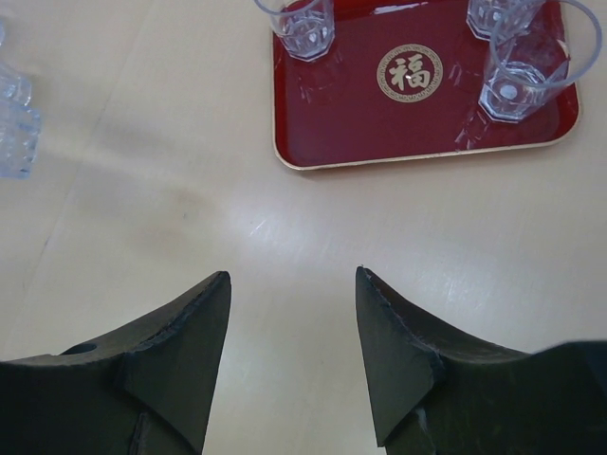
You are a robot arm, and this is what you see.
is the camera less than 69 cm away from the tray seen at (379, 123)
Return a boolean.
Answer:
True
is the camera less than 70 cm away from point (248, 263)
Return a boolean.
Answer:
True
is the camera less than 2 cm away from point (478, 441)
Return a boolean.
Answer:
False
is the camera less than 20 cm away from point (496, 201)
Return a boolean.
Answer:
False
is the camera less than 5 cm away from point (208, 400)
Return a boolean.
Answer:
False
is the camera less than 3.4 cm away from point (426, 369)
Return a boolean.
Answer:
False
